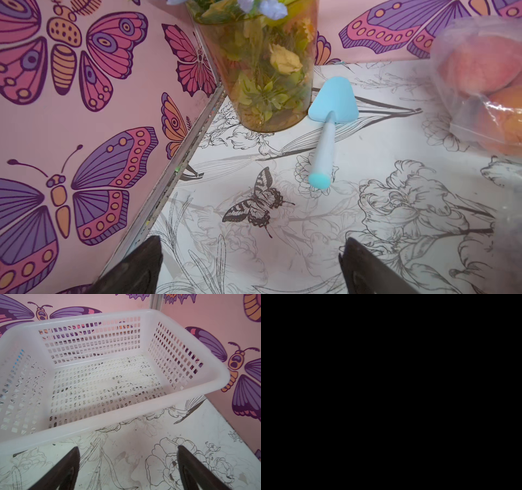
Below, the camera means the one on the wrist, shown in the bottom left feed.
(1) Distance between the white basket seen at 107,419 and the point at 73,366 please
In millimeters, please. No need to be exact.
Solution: Roughly 249 mm.
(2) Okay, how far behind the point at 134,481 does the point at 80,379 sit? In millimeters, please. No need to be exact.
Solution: Roughly 110 mm.
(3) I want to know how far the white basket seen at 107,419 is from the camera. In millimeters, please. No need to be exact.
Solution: Roughly 118 mm.
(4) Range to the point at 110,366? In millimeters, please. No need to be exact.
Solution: Roughly 316 mm.
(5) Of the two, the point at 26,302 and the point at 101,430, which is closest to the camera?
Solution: The point at 101,430.
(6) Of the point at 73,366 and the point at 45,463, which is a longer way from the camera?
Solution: The point at 73,366.
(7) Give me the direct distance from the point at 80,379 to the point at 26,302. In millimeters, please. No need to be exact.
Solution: Roughly 282 mm.
